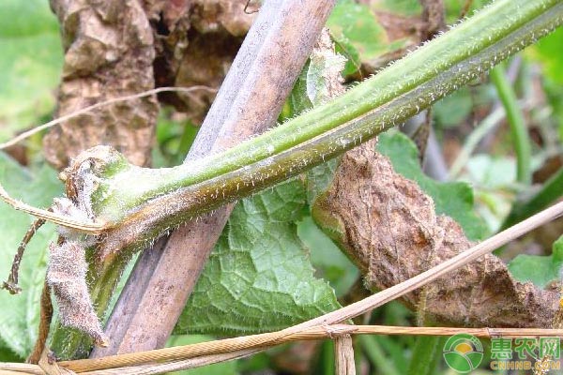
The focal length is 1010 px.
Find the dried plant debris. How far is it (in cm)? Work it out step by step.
Location: (418, 247)
Endpoints: (331, 185), (549, 325)
Size in pixels = √((549 - 331)² + (325 - 185)²) = 259 px
Real size ≈ 5.2 cm
Distance = focal length · real size / size in pixels = 1010 · 5.2 / 259 = 20.3 cm
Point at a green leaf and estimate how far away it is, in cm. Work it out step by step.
Location: (259, 272)
Endpoints: (221, 332), (304, 189)
Size in pixels = √((304 - 221)² + (332 - 189)²) = 165 px
Real size ≈ 3.5 cm
Distance = focal length · real size / size in pixels = 1010 · 3.5 / 165 = 21.4 cm
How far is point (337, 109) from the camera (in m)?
0.182
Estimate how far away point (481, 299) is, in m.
0.205
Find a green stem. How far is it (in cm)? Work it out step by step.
Location: (514, 124)
Endpoints: (499, 66), (529, 184)
Size in pixels = √((529 - 499)² + (184 - 66)²) = 122 px
Real size ≈ 3.7 cm
Distance = focal length · real size / size in pixels = 1010 · 3.7 / 122 = 30.6 cm
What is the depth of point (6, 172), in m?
0.247
